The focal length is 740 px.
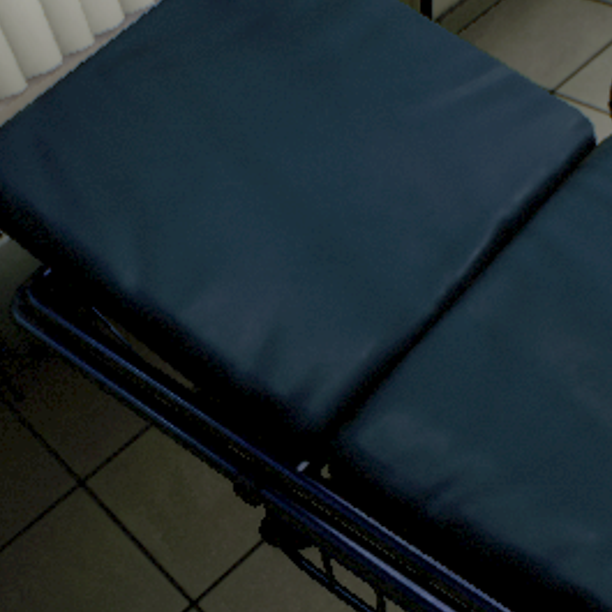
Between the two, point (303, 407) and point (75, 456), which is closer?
point (303, 407)

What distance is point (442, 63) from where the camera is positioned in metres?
1.35

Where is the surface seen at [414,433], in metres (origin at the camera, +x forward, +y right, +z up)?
(0.95, 0.14, -0.17)

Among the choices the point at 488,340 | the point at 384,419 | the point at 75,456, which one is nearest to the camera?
the point at 384,419

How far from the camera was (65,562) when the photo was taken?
177cm

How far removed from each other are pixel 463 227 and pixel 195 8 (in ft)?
1.96

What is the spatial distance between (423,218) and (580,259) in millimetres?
229

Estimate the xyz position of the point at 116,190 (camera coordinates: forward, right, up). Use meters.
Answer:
(1.16, -0.29, 0.16)

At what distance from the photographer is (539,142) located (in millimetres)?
1277

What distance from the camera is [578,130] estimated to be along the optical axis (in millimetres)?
1301

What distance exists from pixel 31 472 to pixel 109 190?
114 centimetres

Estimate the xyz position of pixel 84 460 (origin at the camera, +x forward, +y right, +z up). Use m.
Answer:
(1.98, -0.62, -0.43)

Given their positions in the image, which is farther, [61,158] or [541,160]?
[541,160]

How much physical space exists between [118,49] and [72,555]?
1.18m

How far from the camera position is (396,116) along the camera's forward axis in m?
1.28

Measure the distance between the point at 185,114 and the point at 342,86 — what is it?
0.85ft

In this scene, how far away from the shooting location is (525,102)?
1319 millimetres

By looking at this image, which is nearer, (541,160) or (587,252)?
(587,252)

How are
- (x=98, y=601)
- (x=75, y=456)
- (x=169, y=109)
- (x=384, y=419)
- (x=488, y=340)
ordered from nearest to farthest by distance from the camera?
1. (x=384, y=419)
2. (x=488, y=340)
3. (x=169, y=109)
4. (x=98, y=601)
5. (x=75, y=456)

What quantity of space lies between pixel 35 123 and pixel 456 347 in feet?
2.40

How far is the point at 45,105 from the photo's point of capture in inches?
48.6

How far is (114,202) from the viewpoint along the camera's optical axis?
114 centimetres

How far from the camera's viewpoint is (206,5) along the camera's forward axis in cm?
138
